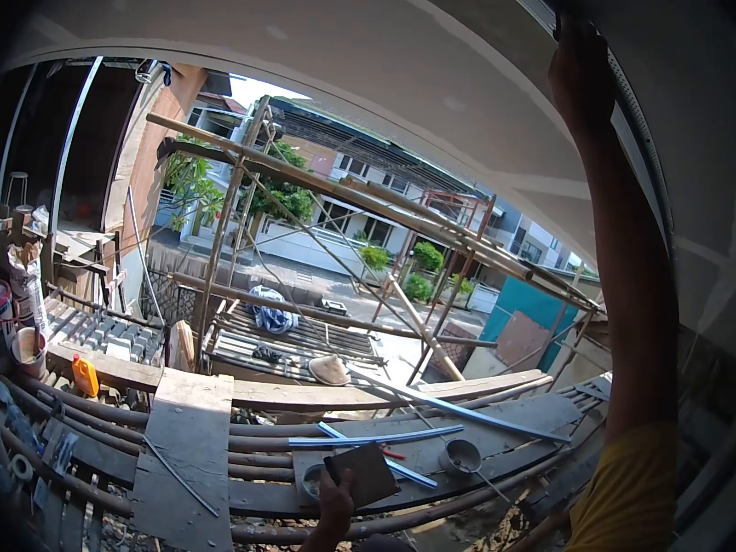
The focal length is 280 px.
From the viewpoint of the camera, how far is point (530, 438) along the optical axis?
51.06 inches

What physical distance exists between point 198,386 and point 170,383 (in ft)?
0.443

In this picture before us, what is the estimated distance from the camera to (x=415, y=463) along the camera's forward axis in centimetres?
98.0

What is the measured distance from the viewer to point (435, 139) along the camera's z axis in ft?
3.835

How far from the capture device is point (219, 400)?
97.9 centimetres

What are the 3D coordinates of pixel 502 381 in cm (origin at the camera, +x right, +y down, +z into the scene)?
(100.6, 79.7, 185.4)

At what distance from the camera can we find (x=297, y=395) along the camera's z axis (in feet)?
3.969

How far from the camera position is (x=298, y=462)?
83.5 cm

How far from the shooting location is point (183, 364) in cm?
297.7

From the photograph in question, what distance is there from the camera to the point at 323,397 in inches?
49.05

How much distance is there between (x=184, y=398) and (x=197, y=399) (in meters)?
0.055

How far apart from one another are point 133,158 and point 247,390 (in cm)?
299.4

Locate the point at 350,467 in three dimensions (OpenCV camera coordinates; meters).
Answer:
(-0.036, 0.341, 0.421)

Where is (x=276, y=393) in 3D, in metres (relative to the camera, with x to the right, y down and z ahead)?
(-0.427, 0.539, 1.181)

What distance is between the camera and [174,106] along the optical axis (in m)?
2.591
